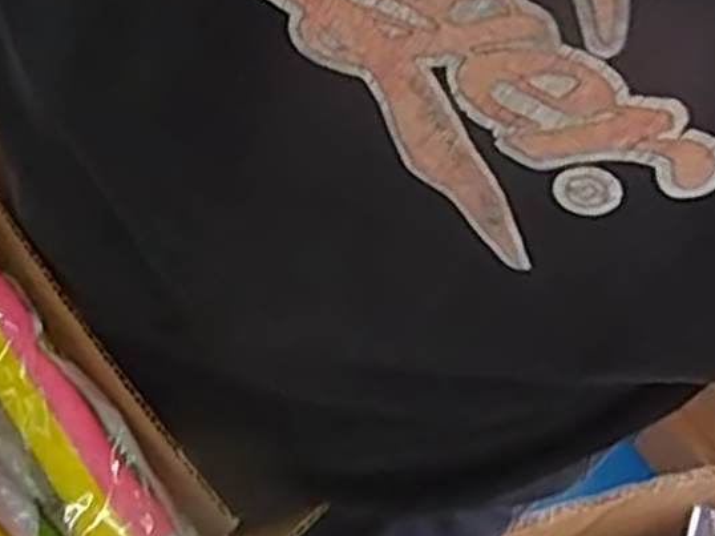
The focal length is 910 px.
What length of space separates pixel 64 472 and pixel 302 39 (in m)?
0.239

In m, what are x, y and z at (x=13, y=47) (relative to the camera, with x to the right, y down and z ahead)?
(-0.105, -0.068, 0.274)

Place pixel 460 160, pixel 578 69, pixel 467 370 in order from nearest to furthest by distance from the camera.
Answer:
pixel 578 69 < pixel 460 160 < pixel 467 370

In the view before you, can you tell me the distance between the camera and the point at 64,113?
267 millimetres

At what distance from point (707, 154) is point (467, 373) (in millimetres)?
95

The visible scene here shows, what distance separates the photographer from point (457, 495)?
33.9 cm

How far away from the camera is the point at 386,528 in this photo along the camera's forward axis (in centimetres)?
41.4

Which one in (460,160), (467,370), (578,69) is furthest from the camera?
(467,370)

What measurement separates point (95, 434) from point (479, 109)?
0.253 meters

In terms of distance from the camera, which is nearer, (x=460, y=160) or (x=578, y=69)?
(x=578, y=69)

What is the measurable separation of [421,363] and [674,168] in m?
0.095

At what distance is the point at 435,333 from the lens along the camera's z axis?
25.5 centimetres

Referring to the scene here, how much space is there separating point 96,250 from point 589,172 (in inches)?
6.24

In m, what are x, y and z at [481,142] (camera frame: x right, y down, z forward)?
(0.024, -0.025, 0.196)

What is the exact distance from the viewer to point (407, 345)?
25.6cm

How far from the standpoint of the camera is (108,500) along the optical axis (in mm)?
368

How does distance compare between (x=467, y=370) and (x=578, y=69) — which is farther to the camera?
(x=467, y=370)

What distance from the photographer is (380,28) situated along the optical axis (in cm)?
19.6

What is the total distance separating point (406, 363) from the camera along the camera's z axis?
25.9 centimetres

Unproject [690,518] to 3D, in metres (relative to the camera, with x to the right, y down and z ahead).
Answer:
(0.206, 0.159, 0.596)

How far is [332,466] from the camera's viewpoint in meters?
0.342

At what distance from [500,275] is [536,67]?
8.2cm
